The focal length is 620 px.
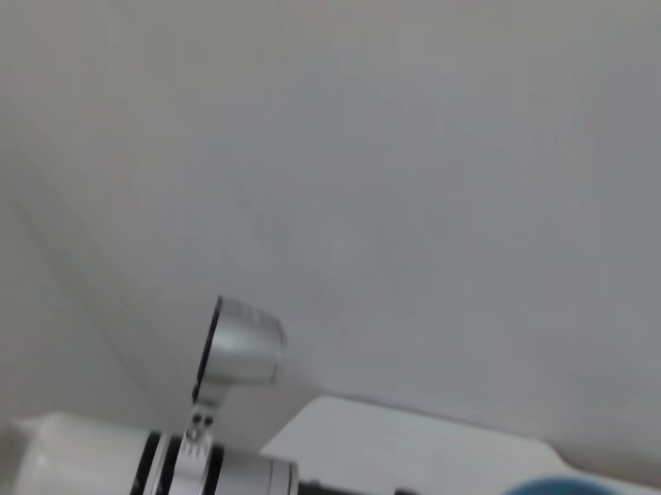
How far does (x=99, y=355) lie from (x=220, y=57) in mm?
953

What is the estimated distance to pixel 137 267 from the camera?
102.5 centimetres

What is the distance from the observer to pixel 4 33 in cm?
78.3

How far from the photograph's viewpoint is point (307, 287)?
0.728 meters

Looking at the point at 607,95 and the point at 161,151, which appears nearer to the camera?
the point at 607,95

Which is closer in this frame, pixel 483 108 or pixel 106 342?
pixel 483 108

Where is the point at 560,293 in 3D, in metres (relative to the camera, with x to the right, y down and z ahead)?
(0.168, 0.034, 0.474)

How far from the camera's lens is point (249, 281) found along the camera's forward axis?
2.670 ft

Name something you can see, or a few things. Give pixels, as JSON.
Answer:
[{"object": "bowl", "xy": [542, 487]}]

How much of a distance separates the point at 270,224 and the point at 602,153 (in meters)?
0.397

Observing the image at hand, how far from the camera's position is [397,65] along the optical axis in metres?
0.444

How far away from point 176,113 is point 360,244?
25.6 cm

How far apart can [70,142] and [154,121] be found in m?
0.233

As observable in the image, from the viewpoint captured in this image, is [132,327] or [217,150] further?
[132,327]

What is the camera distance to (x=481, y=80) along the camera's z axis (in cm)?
40.6

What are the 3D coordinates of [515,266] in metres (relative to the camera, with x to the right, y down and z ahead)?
(0.139, 0.014, 0.488)

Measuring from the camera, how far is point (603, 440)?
1.735 feet

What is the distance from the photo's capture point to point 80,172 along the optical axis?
0.940m
